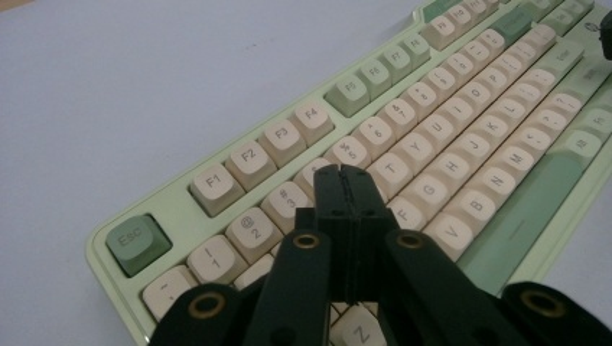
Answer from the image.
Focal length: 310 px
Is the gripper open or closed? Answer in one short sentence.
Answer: The gripper is closed.
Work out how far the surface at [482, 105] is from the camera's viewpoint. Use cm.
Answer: The depth is 17.4 centimetres.
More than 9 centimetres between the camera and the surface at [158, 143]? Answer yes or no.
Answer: yes
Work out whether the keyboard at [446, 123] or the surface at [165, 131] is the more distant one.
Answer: The surface at [165, 131] is the more distant one.
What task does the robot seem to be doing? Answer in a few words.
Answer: Pressing a keyboard key
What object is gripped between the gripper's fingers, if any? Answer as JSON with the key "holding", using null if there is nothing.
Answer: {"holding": null}
